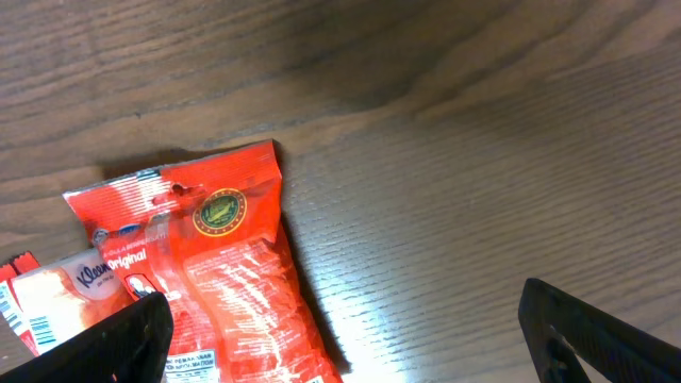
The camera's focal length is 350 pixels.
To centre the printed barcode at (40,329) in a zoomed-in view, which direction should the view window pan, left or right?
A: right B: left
B
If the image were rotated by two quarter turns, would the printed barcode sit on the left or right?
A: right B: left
A
